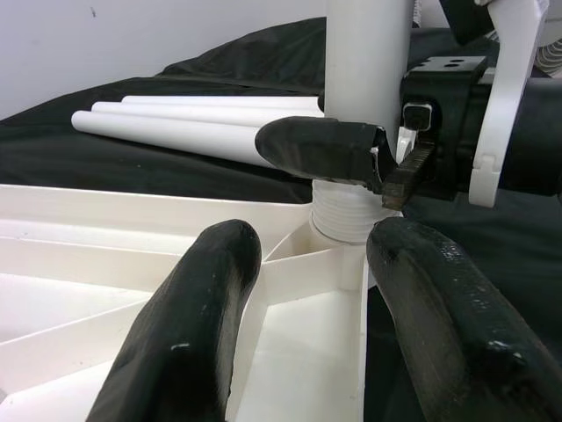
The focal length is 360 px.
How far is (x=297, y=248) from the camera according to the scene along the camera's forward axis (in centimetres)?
22.8

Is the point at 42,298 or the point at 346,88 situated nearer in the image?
the point at 346,88

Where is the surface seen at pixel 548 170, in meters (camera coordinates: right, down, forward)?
(0.093, -0.013, 0.127)

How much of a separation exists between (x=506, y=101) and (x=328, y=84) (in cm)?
6.5

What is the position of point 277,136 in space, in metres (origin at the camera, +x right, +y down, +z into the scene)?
(-0.003, -0.033, 0.168)

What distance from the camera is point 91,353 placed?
18.8cm

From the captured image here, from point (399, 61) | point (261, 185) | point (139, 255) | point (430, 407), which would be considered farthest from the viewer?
point (261, 185)

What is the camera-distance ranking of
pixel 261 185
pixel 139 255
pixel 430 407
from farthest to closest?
pixel 261 185
pixel 139 255
pixel 430 407

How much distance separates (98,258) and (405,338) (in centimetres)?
20.6

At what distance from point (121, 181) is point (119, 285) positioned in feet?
0.443

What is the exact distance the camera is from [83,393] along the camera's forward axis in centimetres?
17.8

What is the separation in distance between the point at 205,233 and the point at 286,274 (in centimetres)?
11.9

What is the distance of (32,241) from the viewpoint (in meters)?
0.230

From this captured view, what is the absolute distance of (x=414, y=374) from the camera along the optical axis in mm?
74

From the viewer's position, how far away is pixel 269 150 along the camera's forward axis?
177mm

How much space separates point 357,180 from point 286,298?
9.3 cm

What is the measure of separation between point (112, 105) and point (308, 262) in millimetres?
318

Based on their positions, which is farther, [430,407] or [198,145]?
[198,145]

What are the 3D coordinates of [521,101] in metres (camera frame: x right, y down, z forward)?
(0.083, -0.037, 0.125)

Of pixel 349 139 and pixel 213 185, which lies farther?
pixel 213 185

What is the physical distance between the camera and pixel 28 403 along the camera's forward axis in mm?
177

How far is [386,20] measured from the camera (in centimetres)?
13.2

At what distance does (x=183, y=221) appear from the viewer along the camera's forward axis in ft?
0.815
